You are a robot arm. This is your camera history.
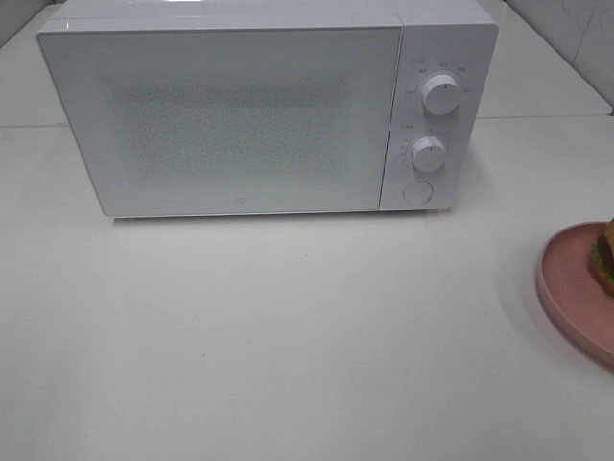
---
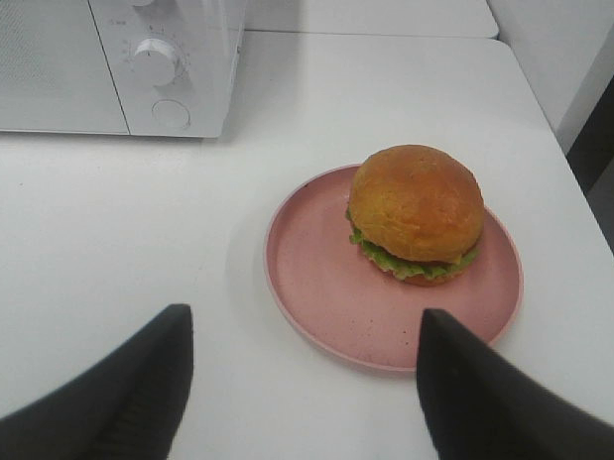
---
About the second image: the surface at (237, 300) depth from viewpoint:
41.0 centimetres
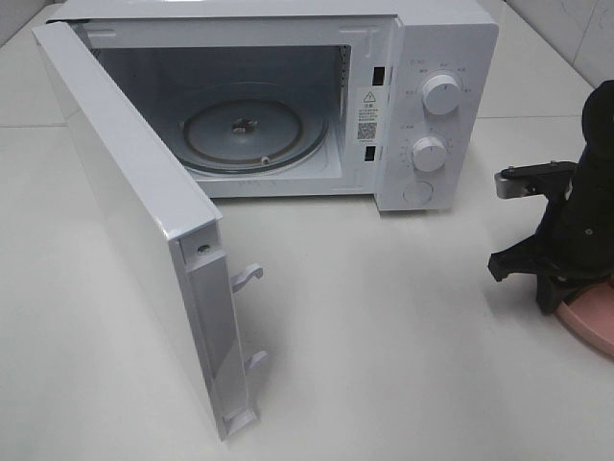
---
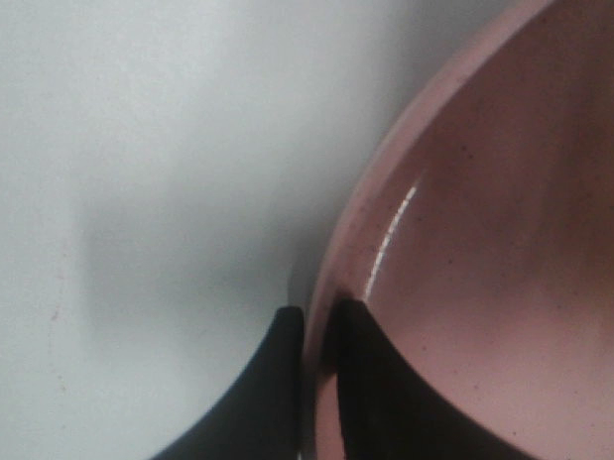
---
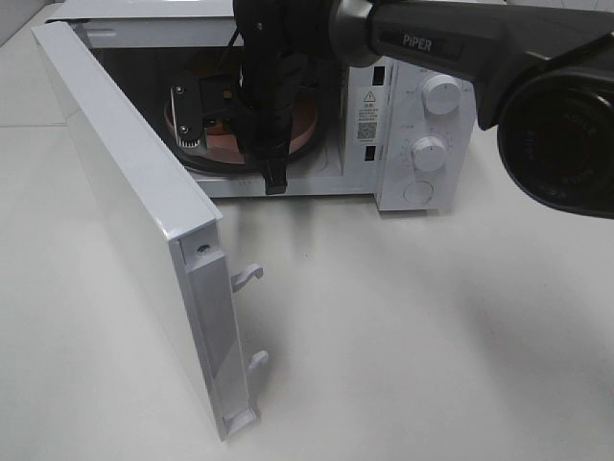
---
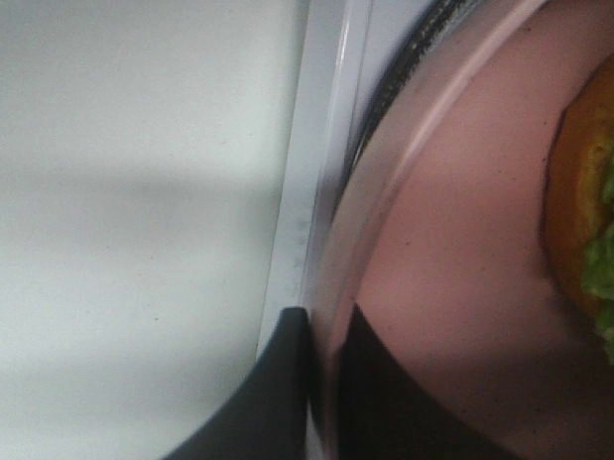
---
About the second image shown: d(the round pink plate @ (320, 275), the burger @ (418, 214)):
10.0 centimetres
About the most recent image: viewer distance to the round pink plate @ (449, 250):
13.3 centimetres
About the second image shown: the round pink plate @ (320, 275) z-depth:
40.6 centimetres
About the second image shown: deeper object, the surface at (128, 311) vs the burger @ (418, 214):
The surface at (128, 311)
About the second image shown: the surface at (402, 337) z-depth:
37.4 centimetres
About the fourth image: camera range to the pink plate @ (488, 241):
12.4 centimetres
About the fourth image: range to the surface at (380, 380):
8.2 centimetres
